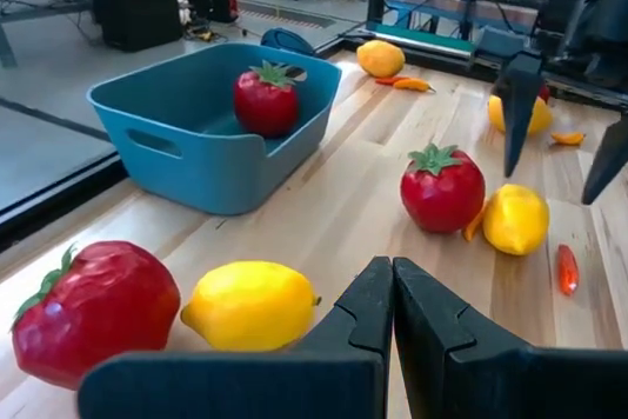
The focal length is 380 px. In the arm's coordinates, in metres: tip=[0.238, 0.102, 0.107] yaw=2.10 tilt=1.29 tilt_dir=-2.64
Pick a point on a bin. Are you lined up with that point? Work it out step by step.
Bin: pixel (205, 119)
Where the gripper would land if it went straight down: below the image
Error right in the image ≈ -0.168 m
Error up in the image ≈ 0.307 m
Image right, in the arm's axes = (cos(yaw), sin(yaw)) = (cos(2.10), sin(2.10)) = (-0.505, 0.863)
Image up, in the arm's axes = (-sin(yaw), cos(yaw)) = (-0.863, -0.505)
Move = error right × image right + error up × image up = -0.168 × (-0.505, 0.863) + 0.307 × (-0.863, -0.505) = (-0.180, -0.300) m
New position = tip + move = (0.238, 0.102) + (-0.180, -0.300) = (0.058, -0.198) m
Distance to move = √((-0.180)² + (-0.300)²) = 0.350 m
Lined up (within 0.02 m)? 0.350 ≥ 0.02, so no
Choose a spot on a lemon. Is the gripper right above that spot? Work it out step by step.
Lemon: pixel (251, 304)
Where the gripper would land if it went straight down: below the image
Error right in the image ≈ -0.059 m
Error up in the image ≈ 0.051 m
Image right, in the arm's axes = (cos(yaw), sin(yaw)) = (cos(2.10), sin(2.10)) = (-0.505, 0.863)
Image up, in the arm's axes = (-sin(yaw), cos(yaw)) = (-0.863, -0.505)
Move = error right × image right + error up × image up = -0.059 × (-0.505, 0.863) + 0.051 × (-0.863, -0.505) = (-0.014, -0.077) m
New position = tip + move = (0.238, 0.102) + (-0.014, -0.077) = (0.224, 0.025) m
Distance to move = √((-0.014)² + (-0.077)²) = 0.078 m
Lined up (within 0.02 m)? 0.078 ≥ 0.02, so no
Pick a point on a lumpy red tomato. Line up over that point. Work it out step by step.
Lumpy red tomato: pixel (95, 307)
Where the gripper would land if it went straight down: below the image
Error right in the image ≈ -0.120 m
Error up in the image ≈ 0.029 m
Image right, in the arm's axes = (cos(yaw), sin(yaw)) = (cos(2.10), sin(2.10)) = (-0.505, 0.863)
Image up, in the arm's axes = (-sin(yaw), cos(yaw)) = (-0.863, -0.505)
Move = error right × image right + error up × image up = -0.120 × (-0.505, 0.863) + 0.029 × (-0.863, -0.505) = (0.036, -0.118) m
New position = tip + move = (0.238, 0.102) + (0.036, -0.118) = (0.274, -0.016) m
Distance to move = √(0.036² + (-0.118)²) = 0.123 m
Lined up before moving (within 0.02 m)? 0.123 ≥ 0.02, so no
